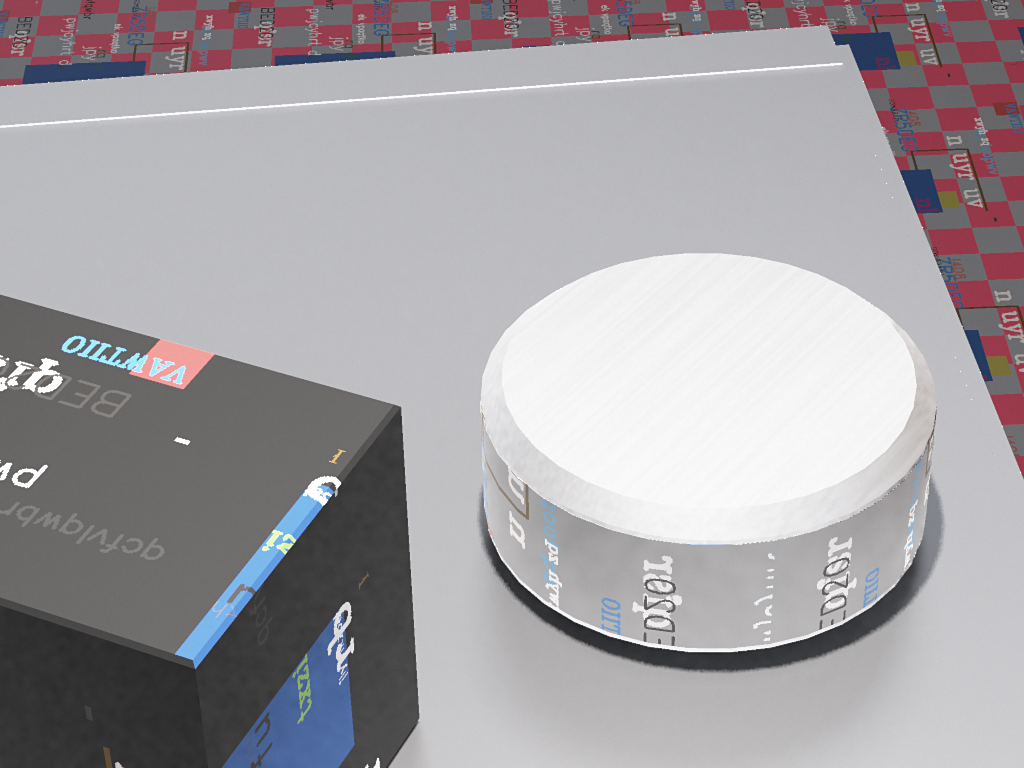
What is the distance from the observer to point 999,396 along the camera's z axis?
7.847ft

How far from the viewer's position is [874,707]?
0.476m

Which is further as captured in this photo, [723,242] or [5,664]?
[723,242]

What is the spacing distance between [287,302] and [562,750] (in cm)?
14.6

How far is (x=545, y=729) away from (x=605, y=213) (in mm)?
161

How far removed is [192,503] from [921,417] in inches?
5.75

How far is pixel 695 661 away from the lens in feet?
1.593

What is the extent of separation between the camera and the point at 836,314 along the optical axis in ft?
1.671

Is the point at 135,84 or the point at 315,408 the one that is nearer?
the point at 315,408

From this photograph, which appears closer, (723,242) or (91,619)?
(91,619)

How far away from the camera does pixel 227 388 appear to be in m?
0.434

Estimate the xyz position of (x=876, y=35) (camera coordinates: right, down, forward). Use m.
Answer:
(0.395, -0.378, 2.887)

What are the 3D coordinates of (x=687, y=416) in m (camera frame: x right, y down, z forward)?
(0.032, 0.006, 0.486)

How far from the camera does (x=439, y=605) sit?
0.499 metres

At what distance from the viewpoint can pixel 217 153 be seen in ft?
2.039

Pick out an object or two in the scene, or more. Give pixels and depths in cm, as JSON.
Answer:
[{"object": "can", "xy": [707, 452], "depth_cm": 47.8}]

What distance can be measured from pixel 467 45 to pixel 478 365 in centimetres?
236.1

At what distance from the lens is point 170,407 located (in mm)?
430
